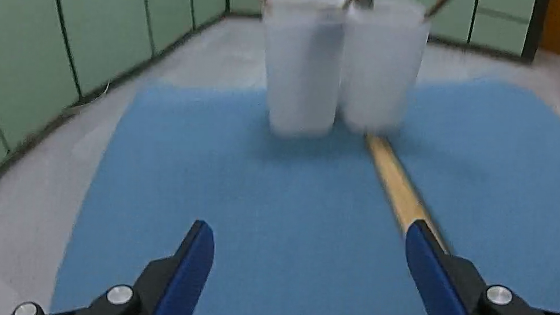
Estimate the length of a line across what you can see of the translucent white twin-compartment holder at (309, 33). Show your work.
Real size ≈ 13.9 cm
Opposite edges: (266, 63), (420, 63)
Apparent size = 420 − 266 = 154 px
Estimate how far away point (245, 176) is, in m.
0.288
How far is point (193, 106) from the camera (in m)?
0.378
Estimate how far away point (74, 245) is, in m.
0.215
